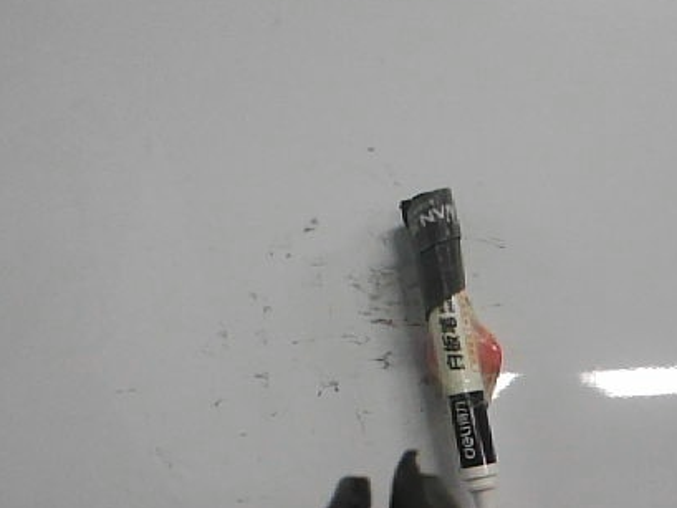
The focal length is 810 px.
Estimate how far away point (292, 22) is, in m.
0.349
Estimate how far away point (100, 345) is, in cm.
34.0
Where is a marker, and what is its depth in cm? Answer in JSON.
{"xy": [462, 340], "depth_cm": 32.2}
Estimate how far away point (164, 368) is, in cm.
33.8
